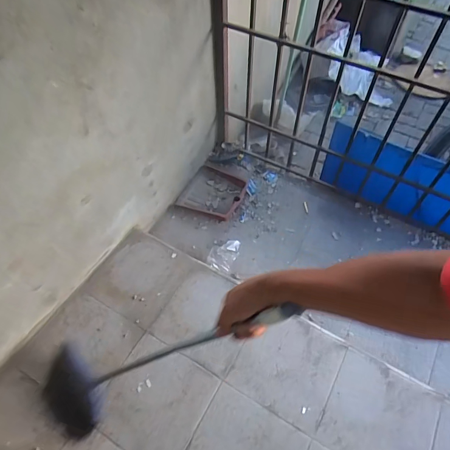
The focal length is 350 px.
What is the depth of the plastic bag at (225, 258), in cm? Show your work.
Endpoints: (235, 239), (219, 270)
True span ~ 14.3 cm
Span in the image = sqrt((235 - 219)**2 + (270 - 239)**2) = 35 px
Depth = focal length * true span / span in the image = 350 * 14.3 / 35 = 143.0 cm
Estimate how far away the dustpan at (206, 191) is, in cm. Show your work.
Endpoints: (189, 182), (243, 199)
True span ~ 26.1 cm
Span in the image = sqrt((243 - 189)**2 + (199 - 182)**2) = 57 px
Depth = focal length * true span / span in the image = 350 * 26.1 / 57 = 160.3 cm
